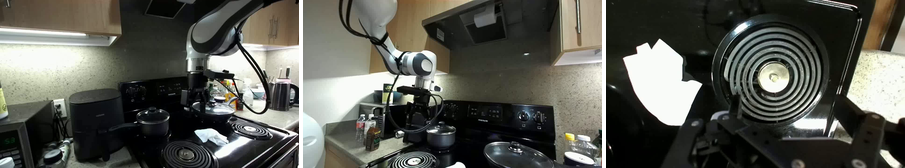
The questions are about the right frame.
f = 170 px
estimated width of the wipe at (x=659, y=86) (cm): 10.5
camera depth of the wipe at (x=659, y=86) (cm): 32.8
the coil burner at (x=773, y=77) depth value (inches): 13.0
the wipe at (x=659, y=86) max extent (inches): 6.0
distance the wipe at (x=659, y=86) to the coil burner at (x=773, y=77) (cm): 21.8
